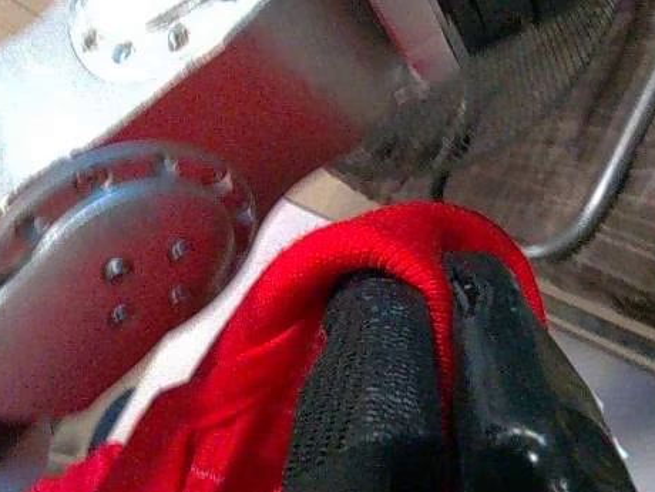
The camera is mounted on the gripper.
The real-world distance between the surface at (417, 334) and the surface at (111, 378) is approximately 0.088 meters.
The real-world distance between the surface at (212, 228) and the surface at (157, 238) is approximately 0.012 meters.
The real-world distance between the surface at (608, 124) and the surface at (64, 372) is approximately 0.603 meters.
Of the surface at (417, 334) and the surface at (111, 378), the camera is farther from the surface at (111, 378).
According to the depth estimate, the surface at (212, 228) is 0.120 meters from the camera.
